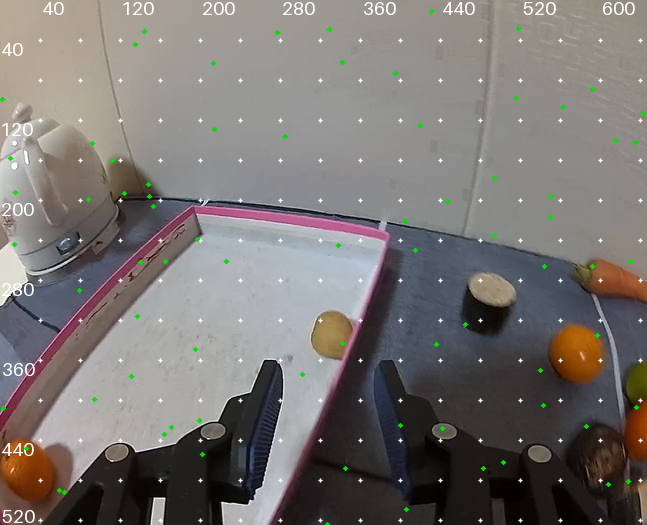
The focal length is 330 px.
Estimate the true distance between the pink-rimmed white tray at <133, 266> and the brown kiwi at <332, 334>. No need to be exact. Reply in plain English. roughly 17 cm
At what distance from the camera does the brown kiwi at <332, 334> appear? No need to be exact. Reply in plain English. Estimated at 18 cm.
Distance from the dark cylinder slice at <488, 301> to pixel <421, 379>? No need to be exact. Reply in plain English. That's roughly 6 cm.
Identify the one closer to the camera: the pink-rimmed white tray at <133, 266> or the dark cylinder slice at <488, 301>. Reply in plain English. The dark cylinder slice.
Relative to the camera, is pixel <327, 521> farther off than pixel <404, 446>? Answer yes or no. yes
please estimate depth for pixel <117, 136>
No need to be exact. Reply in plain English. Close to 34 cm.
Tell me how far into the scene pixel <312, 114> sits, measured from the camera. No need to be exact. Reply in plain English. It's roughly 25 cm from the lens.
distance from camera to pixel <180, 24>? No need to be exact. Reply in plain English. Somewhere near 23 cm.
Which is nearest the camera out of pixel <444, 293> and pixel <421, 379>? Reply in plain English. That would be pixel <421, 379>.
